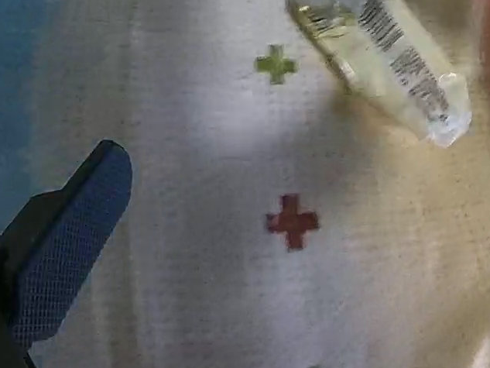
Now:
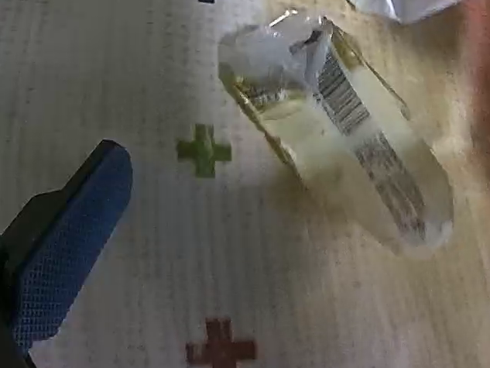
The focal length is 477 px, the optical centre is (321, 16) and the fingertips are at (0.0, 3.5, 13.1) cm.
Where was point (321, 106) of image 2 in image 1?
[365, 29]
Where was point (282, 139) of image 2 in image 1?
[335, 54]
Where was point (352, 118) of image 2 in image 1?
[389, 37]
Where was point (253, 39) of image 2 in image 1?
out of view
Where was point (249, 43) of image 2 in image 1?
out of view
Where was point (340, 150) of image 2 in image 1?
[380, 63]
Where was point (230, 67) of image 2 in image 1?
[295, 1]
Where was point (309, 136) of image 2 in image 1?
[356, 52]
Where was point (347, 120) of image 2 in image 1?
[385, 39]
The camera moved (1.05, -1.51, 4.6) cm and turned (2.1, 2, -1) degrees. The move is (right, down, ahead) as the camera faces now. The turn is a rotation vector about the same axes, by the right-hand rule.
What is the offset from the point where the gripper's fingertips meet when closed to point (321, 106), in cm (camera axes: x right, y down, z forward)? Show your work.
In image 1: (365, 29)
Lens distortion: small
Without the rotation = (365, 29) rotated by (-2.1, -2, 1) degrees = (348, 47)
Shift in y = 47 − 106 = -59 px
Pixels from centre = 47 − 16 = 31 px
Depth = (focal length × move down − pixels from centre × move ahead) ÷ shift = (477 × (-1.51) − 31 × 4.6) ÷ (-59) = (-720.27 − 142.6) ÷ (-59) = -862.87 ÷ (-59) = 14.6 cm
Right of the camera = (x − centre x) × depth ÷ focal length = (321 − 321) × 14.6 ÷ 477 = 0.0 cm
Down from the camera = (y − centre y) × depth ÷ focal length = (106 − 16) × 14.6 ÷ 477 = 2.8 cm
Offset = (right, down, depth) − fingertips = (0.0, 2.8, 14.6) − (0.0, 3.5, 13.1) = (0.0, -0.7, 1.5) cm
Between the fingers? no
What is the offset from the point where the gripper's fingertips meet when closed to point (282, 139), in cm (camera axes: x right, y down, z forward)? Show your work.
In image 1: (335, 54)
Lens distortion: small
Without the rotation = (335, 54) rotated by (-2.1, -2, 1) degrees = (318, 72)
Shift in y = 72 − 139 = -67 px
Pixels from centre = 72 − 16 = 56 px
Depth = (focal length × move down − pixels from centre × move ahead) ÷ shift = (477 × (-1.51) − 56 × 4.6) ÷ (-67) = (-720.27 − 257.6) ÷ (-67) = -977.87 ÷ (-67) = 14.6 cm
Right of the camera ≈ -1.3 cm
Down from the camera ≈ 3.9 cm
Offset = (right, down, depth) − fingertips = (-1.3, 3.9, 14.6) − (0.0, 3.5, 13.1) = (-1.3, 0.4, 1.5) cm
Between the fingers? maybe
